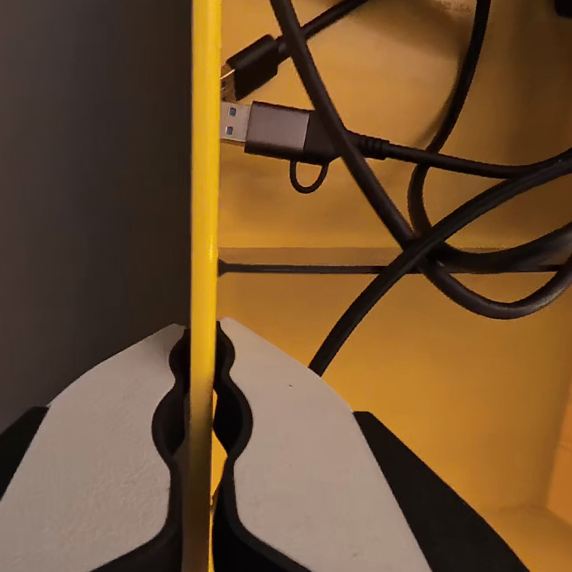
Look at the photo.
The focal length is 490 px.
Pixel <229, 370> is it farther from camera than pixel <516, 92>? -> Nope.
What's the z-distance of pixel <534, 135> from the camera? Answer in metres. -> Approximately 0.229 metres.
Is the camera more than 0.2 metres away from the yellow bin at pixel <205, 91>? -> Nope.
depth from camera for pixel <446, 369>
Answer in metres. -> Approximately 0.237 metres.
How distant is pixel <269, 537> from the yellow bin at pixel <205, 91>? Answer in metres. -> Approximately 0.082 metres.
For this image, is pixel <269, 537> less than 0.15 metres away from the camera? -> Yep.
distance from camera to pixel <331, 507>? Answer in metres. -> Approximately 0.073 metres.
